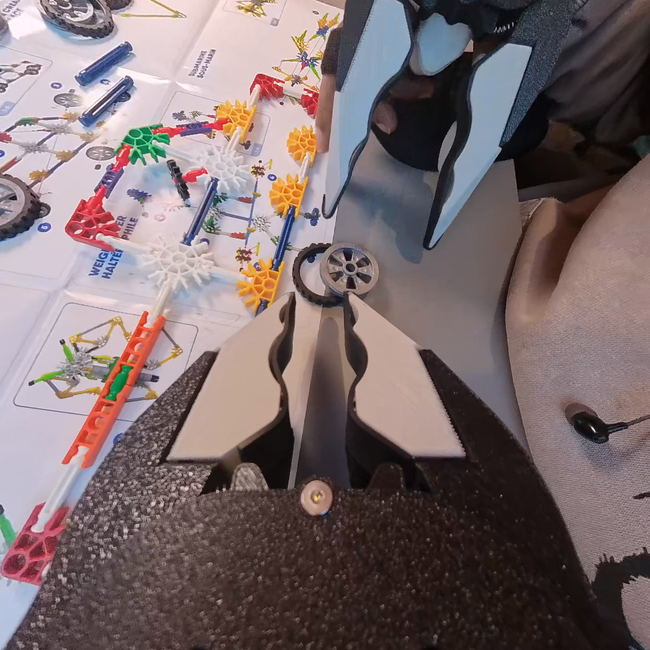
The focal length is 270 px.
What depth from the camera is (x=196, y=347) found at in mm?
154

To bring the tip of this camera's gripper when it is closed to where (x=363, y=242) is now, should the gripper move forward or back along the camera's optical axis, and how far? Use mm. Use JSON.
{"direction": "forward", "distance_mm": 47}

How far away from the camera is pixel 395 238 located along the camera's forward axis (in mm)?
206

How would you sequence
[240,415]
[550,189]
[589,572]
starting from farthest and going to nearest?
1. [550,189]
2. [589,572]
3. [240,415]

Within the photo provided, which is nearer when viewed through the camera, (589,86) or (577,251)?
(577,251)

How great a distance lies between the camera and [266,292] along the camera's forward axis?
0.168 m

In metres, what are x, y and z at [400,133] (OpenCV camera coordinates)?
(0.062, -0.157, 0.224)

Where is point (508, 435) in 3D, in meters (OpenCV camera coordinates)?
(0.046, 0.028, 0.068)

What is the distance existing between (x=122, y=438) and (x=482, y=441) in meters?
0.088

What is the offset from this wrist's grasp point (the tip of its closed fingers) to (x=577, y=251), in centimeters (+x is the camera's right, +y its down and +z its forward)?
(16.0, -3.2, 2.0)

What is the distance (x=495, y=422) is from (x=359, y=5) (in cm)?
18.8

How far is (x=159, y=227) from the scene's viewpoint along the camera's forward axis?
0.573 feet

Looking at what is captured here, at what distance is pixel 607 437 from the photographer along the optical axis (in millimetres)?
134

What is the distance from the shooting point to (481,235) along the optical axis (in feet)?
0.725

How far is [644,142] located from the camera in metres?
0.268

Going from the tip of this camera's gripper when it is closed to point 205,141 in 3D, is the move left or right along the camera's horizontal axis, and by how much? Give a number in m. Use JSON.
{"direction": "left", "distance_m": 0.090}

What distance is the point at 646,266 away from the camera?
0.142 m

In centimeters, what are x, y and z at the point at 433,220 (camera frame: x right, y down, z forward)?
(6.9, -6.7, 17.5)

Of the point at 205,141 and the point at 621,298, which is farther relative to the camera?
the point at 205,141

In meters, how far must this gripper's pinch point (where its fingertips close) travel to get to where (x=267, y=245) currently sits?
0.063

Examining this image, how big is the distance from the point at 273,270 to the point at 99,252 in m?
0.103

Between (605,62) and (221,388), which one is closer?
(221,388)

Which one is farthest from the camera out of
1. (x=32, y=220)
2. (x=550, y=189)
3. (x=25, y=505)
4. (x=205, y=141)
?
(x=550, y=189)

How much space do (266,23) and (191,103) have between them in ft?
0.447

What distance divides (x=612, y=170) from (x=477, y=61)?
320mm

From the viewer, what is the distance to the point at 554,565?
0.047 meters

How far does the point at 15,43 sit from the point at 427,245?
338mm
